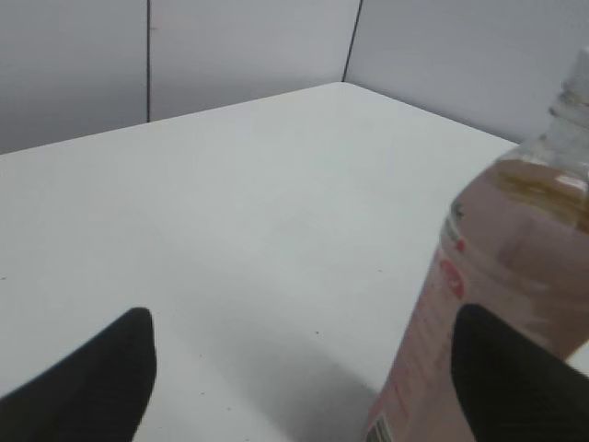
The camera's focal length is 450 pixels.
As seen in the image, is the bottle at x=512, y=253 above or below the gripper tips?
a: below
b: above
b
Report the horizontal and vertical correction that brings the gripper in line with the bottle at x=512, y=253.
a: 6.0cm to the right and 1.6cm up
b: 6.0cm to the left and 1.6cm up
a
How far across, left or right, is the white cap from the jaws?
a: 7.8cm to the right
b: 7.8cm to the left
a
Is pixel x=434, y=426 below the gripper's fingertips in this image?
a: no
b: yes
b
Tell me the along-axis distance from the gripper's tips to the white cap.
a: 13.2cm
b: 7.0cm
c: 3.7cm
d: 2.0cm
c
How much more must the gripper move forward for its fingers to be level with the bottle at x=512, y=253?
2.0cm.
